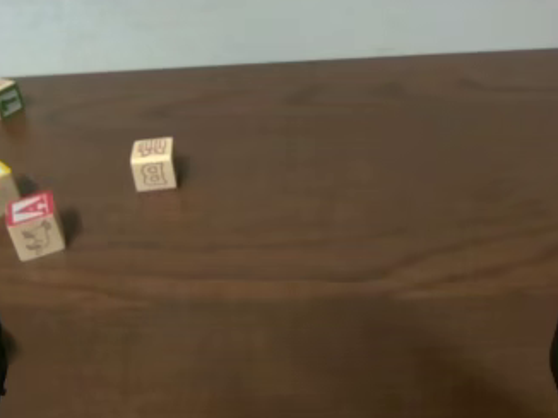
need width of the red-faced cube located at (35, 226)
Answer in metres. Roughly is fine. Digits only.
0.03
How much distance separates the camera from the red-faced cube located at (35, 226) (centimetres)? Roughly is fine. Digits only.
35
